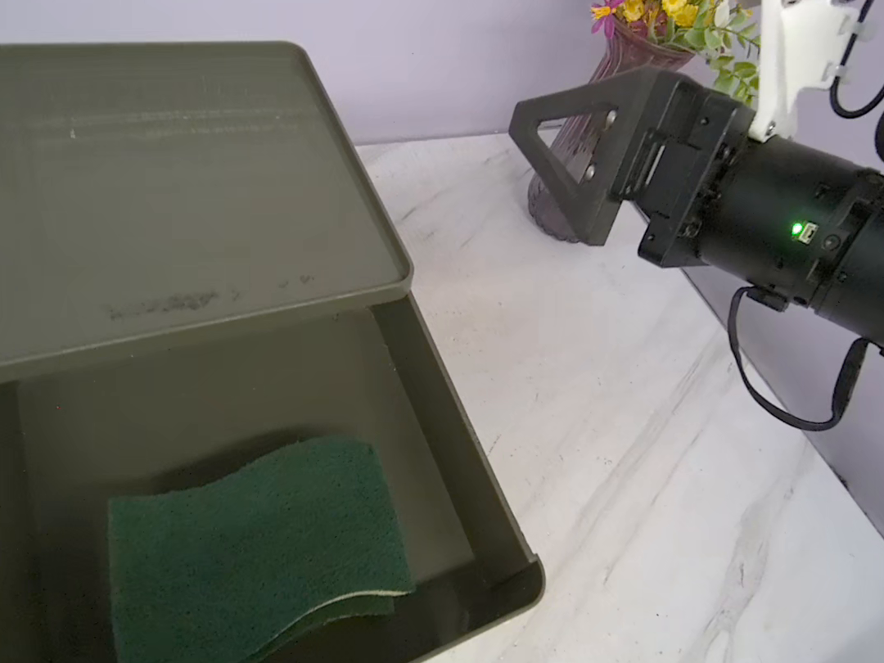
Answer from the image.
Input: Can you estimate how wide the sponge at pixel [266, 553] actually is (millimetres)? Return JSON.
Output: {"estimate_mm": 67}
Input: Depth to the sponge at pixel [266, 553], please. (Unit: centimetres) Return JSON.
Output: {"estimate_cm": 22.0}
